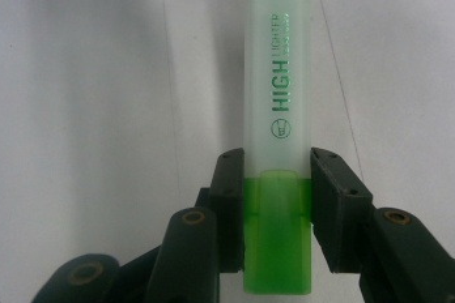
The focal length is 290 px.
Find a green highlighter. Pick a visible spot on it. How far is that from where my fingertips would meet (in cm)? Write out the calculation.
Where the fingertips would meet: at (274, 173), depth ≈ 11.2 cm
Green highlighter: at (277, 29), depth ≈ 8.8 cm
Forward = object depth − fingertip depth = 8.8 − 11.2 = -2.4 cm
Right of the fingertips ≈ -0.1 cm
Down from the fingertips ≈ -4.6 cm
Distance = √(forward² + right² + down²) = √((-2.4)² + (-0.1)² + (-4.6)²) = 5.2 cm
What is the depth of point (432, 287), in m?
0.05
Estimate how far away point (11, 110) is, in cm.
14.6
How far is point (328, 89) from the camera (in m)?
0.15
